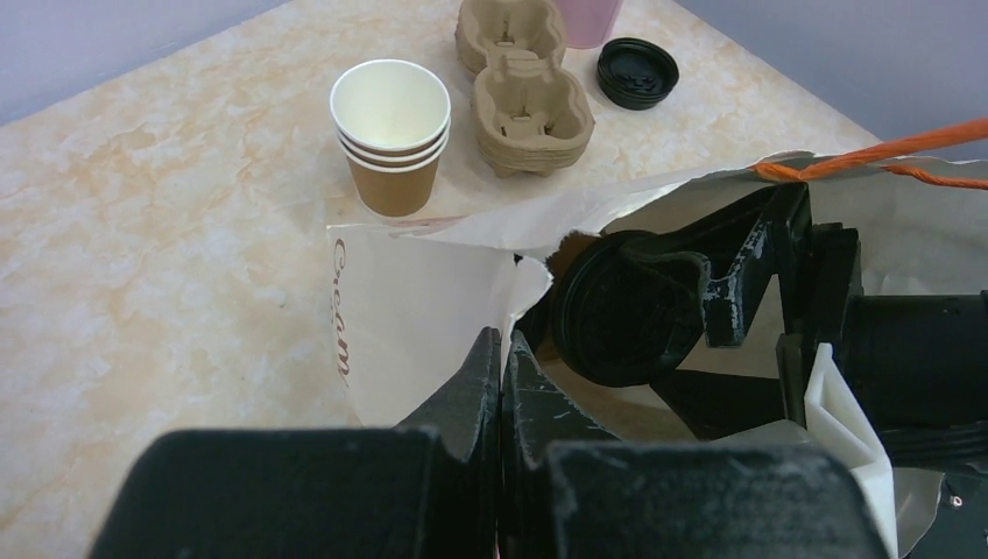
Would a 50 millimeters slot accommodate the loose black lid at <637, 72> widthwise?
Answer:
Nope.
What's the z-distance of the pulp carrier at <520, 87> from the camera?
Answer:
482 millimeters.
